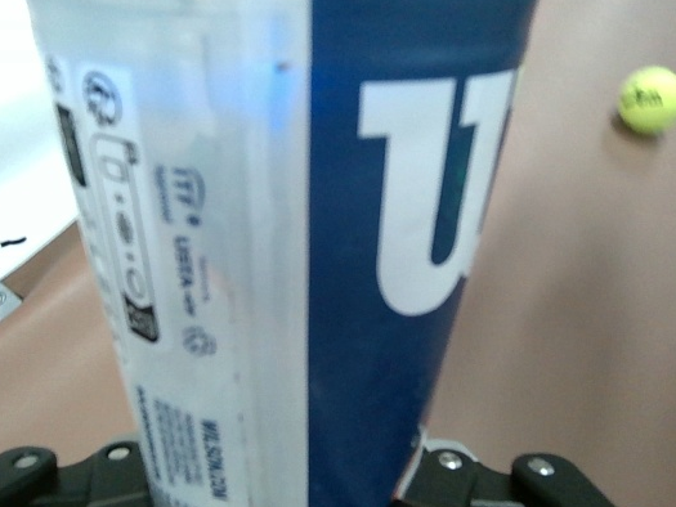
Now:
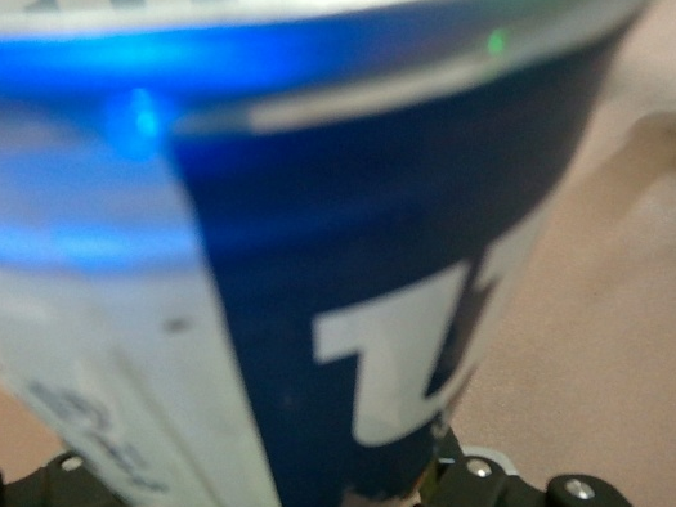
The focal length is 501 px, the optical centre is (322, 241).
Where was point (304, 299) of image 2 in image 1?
moved
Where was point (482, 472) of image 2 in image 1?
on the gripper
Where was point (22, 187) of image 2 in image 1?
out of view
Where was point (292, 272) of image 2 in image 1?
moved
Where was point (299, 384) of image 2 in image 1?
moved
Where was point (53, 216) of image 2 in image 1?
out of view
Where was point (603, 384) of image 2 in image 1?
[627, 404]
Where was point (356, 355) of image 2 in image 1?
moved
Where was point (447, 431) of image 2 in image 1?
on the gripper
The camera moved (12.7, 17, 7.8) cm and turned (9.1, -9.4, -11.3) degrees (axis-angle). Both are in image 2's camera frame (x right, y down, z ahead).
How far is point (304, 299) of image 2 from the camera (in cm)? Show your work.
In image 1: it moved, so can't triangulate
Depth ~ 6.2 cm
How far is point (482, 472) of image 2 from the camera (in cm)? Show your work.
In image 1: it moves with the camera, so can't triangulate
Depth ~ 11.0 cm
